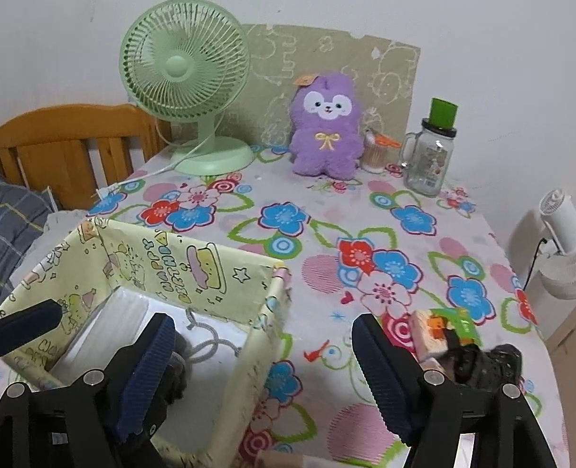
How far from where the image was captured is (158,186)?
18.98 inches

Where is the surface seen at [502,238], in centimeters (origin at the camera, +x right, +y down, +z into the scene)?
(64.8, 0.9, 70.9)

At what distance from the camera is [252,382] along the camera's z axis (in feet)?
0.493

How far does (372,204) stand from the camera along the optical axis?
482 millimetres

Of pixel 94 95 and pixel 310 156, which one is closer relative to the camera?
pixel 310 156

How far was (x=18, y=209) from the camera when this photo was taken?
0.630 metres

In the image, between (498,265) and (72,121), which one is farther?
(72,121)

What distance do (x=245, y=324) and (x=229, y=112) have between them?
53.1cm

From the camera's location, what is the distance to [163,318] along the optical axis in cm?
10.3

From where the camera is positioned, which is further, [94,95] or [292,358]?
[94,95]

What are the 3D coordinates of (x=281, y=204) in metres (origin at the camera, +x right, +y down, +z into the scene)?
(-0.010, -0.046, 0.448)

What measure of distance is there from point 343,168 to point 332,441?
446 millimetres

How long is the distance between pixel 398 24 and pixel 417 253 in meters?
0.467

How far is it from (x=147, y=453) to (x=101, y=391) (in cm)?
3.1

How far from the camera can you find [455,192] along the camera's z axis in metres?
0.562

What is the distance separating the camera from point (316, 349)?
0.849 ft

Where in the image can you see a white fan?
(574, 249)

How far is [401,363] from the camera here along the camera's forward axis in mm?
82
